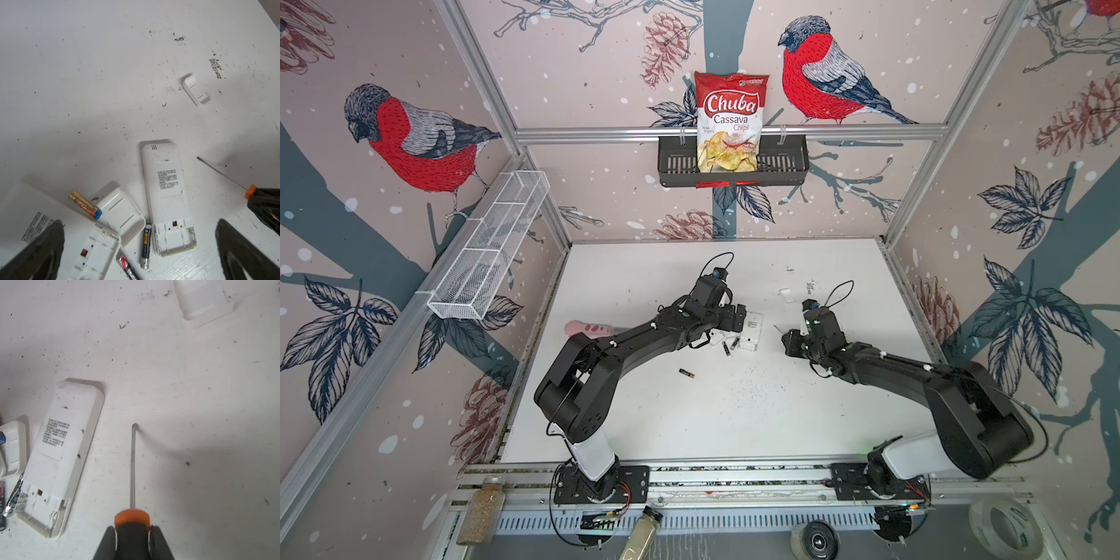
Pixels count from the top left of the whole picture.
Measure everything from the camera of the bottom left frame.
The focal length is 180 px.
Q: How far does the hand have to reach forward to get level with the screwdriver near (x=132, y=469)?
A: 5.1 cm
